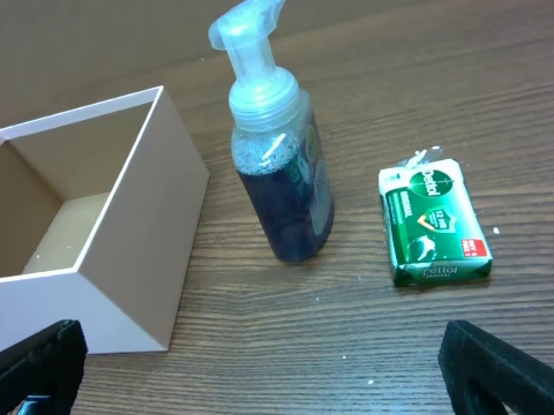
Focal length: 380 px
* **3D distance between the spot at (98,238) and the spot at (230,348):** 4.4 in
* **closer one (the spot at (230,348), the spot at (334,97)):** the spot at (230,348)
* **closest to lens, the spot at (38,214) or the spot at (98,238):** the spot at (98,238)
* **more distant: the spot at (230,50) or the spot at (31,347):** the spot at (230,50)
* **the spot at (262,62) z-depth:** 7.6 in
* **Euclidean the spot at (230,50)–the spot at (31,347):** 6.3 in
